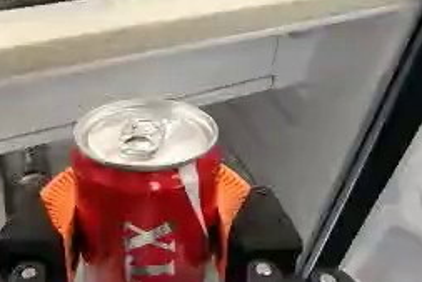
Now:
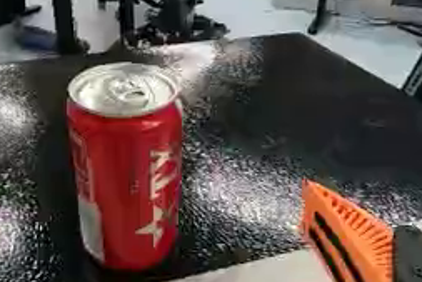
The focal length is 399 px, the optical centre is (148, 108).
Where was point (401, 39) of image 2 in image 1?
out of view
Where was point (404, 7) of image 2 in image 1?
out of view
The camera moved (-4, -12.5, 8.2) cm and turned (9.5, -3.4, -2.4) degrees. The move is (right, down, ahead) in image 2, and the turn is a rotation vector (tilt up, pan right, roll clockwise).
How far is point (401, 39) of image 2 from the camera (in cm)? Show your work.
Match in image 1: out of view, so can't triangulate
Depth: about 286.4 cm
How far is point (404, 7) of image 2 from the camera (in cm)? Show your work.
Match in image 1: out of view, so can't triangulate
Depth: about 305.1 cm
